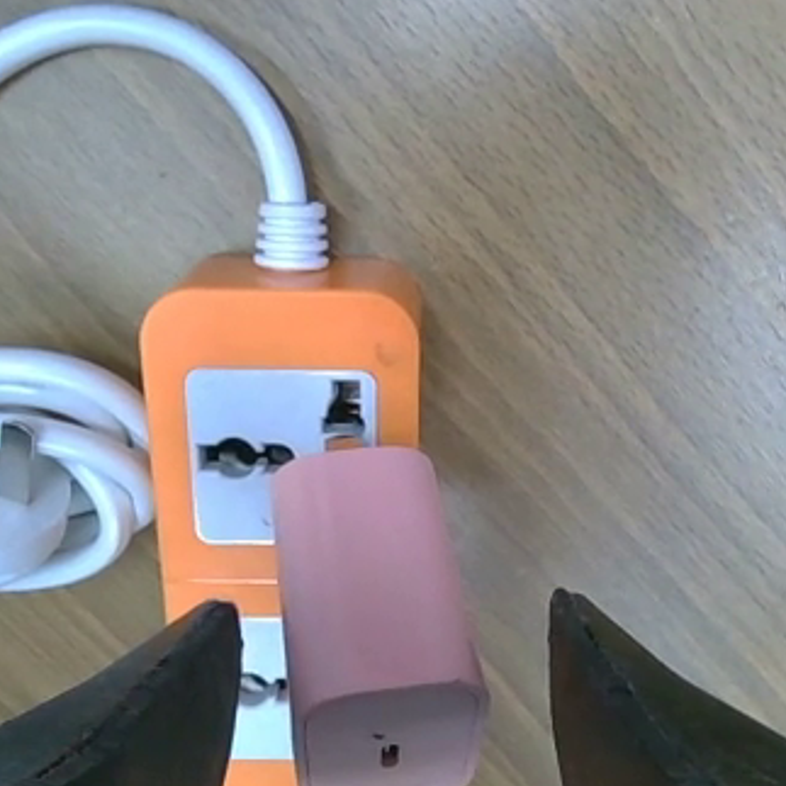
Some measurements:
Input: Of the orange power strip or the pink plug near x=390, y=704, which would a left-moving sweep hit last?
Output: the orange power strip
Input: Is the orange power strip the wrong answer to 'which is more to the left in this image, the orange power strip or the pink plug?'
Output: no
